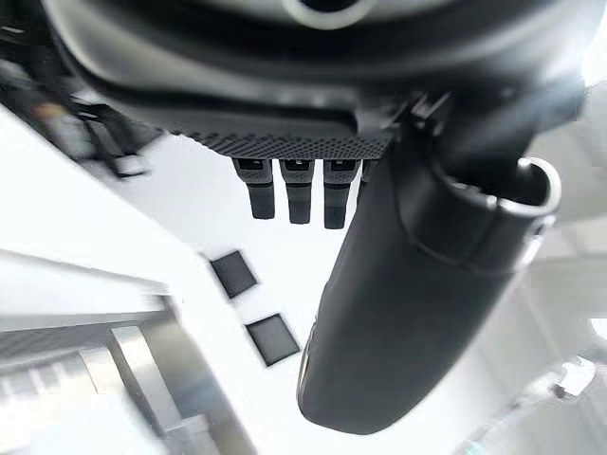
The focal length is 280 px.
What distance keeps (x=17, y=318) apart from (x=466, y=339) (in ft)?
0.568

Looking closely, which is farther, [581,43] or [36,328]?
[36,328]

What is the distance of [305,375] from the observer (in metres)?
0.084

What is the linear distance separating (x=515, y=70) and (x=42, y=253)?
0.803ft

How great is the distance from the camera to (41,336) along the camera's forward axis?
145mm

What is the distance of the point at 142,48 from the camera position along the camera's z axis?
40 millimetres

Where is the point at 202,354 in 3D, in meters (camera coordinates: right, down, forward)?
(-0.163, 0.165, 0.403)

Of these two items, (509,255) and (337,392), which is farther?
(337,392)

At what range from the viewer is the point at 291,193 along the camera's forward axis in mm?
157

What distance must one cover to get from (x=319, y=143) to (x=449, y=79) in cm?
2.8

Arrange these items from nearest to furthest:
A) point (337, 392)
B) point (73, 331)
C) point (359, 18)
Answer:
point (359, 18), point (337, 392), point (73, 331)

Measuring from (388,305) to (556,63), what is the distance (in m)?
0.045

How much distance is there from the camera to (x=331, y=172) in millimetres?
126

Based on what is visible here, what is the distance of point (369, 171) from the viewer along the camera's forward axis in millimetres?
98

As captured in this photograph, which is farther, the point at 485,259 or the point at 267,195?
the point at 267,195

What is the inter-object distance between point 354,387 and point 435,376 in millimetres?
20

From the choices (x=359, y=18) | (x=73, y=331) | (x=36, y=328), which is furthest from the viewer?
(x=73, y=331)

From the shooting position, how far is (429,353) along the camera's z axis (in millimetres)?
59

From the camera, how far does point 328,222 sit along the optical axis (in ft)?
0.609

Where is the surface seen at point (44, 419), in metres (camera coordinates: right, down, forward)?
(-0.146, 0.097, 0.146)

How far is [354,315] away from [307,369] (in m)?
0.032

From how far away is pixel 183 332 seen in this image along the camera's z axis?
0.401 metres

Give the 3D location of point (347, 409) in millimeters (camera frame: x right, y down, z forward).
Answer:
(9, 48, 79)
